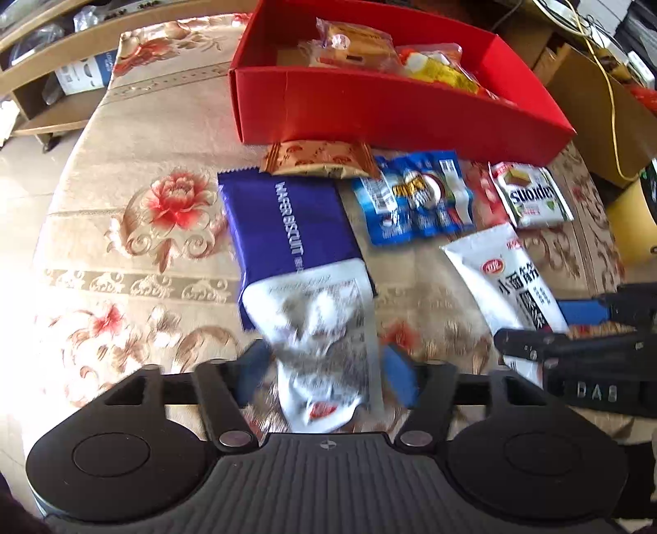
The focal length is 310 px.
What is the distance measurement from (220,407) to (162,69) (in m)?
0.357

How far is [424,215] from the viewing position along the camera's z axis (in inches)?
7.58

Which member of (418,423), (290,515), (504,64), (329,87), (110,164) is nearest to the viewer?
(290,515)

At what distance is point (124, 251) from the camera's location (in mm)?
170

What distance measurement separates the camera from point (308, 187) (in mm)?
189

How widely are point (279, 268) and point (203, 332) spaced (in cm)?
5.7

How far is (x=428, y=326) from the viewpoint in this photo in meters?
0.180

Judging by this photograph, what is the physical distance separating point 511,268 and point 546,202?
3.52 inches

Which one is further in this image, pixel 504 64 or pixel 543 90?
pixel 504 64

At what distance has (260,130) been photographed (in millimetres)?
199

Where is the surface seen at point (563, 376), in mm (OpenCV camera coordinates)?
(112, 47, 108)

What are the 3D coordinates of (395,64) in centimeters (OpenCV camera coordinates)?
(5.1, -15.9, 18.7)

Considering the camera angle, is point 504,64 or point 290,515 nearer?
point 290,515

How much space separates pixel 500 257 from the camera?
0.620 ft

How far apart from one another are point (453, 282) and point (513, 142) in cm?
13.8

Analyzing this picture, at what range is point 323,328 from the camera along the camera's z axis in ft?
0.483

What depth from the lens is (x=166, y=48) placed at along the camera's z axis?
0.888 ft

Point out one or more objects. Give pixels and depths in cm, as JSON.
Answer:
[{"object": "crumpled silver packet", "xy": [320, 329], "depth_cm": 14.7}, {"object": "brown packet", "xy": [320, 158], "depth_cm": 19.0}, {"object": "purple wafer biscuit pack", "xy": [283, 218], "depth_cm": 17.8}]
